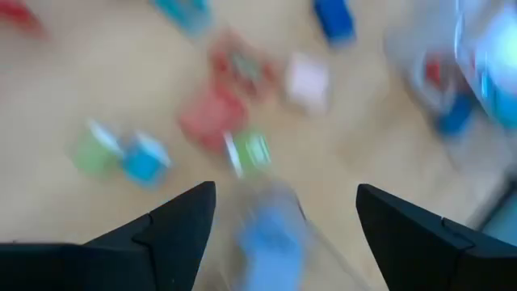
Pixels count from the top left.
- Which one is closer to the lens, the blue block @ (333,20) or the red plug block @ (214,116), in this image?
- The red plug block
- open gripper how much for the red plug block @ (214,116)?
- ~1.8 inches
